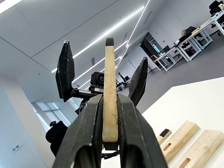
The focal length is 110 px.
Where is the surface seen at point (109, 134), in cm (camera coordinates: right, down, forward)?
(-0.2, 3.5, 7.2)

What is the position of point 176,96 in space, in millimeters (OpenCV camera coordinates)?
(344, 69, 578)

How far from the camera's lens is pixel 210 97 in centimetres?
39.0

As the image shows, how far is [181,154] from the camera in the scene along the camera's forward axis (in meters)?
0.271

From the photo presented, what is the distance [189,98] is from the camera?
18.87 inches

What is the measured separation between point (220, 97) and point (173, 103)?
196 millimetres

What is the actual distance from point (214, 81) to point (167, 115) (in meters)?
0.240

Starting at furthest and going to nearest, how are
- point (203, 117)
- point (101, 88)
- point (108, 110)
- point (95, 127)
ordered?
point (203, 117) > point (101, 88) > point (108, 110) > point (95, 127)

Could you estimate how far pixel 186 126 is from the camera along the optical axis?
1.058 feet

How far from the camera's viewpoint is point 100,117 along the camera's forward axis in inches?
2.85

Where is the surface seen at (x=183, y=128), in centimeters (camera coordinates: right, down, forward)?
(21.7, 13.7, 32.0)

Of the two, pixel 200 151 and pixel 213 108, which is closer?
pixel 200 151

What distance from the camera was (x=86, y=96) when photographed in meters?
0.167

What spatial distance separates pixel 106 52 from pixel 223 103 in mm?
410

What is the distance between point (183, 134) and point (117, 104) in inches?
12.47

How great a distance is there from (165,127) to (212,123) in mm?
155

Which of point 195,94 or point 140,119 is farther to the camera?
point 195,94

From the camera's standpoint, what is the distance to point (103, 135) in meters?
0.072

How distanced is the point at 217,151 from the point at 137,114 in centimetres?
29.2

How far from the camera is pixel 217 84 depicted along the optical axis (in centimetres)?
42.7

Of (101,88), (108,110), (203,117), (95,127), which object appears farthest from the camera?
(203,117)

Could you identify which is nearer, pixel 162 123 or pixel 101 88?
pixel 101 88

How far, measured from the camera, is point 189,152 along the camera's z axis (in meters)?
0.244
